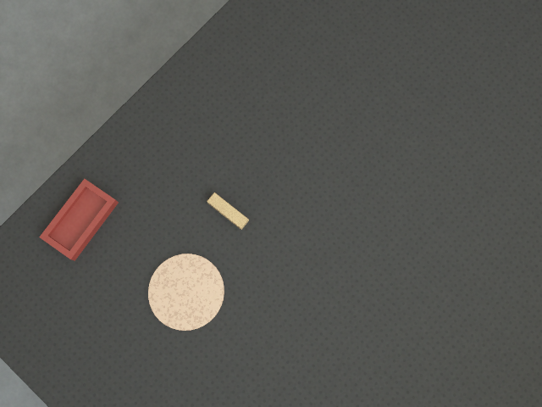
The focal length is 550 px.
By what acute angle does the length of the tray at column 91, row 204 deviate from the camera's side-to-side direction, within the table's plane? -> ~56 deg
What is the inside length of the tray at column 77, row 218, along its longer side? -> ~8.2 centimetres
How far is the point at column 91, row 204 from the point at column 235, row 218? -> ~20.0 centimetres
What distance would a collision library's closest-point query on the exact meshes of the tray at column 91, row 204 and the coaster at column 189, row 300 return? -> ~10.0 centimetres
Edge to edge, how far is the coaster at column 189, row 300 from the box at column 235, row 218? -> ~6.0 centimetres
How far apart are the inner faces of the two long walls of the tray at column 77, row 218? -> ~3.8 centimetres
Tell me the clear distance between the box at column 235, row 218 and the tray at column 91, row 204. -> ~12.5 centimetres
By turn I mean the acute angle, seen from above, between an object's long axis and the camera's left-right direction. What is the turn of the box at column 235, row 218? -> ~38 deg
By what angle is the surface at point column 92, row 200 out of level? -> ~0 deg
